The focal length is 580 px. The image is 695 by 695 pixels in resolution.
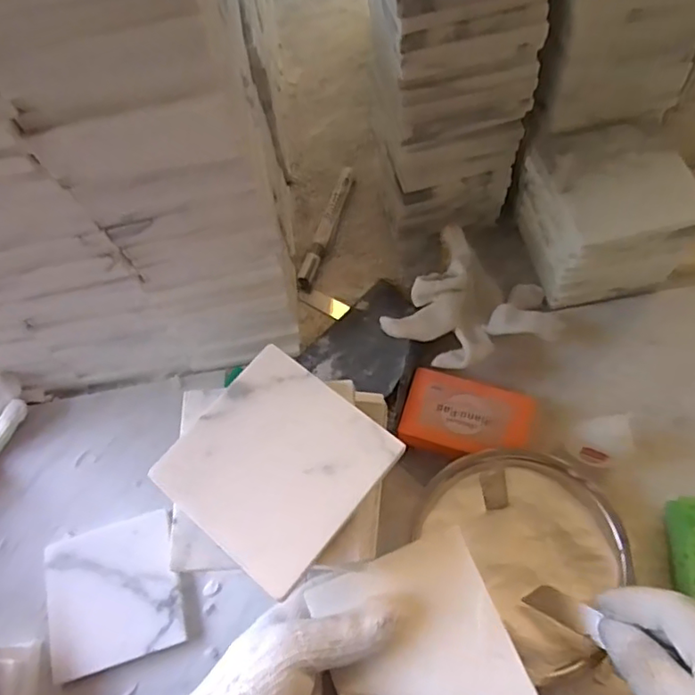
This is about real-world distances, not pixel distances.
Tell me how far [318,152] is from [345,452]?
43.9 centimetres

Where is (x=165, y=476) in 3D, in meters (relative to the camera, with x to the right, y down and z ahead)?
(-0.100, 0.071, 0.321)

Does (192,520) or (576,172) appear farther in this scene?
(576,172)

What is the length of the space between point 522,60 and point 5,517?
0.544m

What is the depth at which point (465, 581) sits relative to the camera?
0.330 metres

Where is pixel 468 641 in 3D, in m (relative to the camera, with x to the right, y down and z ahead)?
(0.066, 0.161, 0.319)

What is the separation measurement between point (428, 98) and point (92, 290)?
0.280 m

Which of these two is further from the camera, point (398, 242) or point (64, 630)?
point (398, 242)

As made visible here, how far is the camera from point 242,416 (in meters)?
0.328

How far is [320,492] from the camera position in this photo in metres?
0.305

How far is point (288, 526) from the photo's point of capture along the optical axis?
30.2cm

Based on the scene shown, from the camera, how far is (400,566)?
344mm

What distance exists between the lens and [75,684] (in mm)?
432

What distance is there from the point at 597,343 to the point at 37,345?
1.546 ft

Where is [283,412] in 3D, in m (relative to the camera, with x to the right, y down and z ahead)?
(-0.036, 0.036, 0.327)

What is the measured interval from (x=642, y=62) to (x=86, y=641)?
0.591 meters

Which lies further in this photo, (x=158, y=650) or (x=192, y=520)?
(x=158, y=650)

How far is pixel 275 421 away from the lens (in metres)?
0.325

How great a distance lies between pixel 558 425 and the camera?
0.481m

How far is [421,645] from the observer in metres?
0.324

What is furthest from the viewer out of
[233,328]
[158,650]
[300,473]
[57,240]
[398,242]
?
[398,242]

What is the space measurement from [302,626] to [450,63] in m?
0.367

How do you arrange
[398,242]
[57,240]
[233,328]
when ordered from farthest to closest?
[398,242] > [233,328] > [57,240]
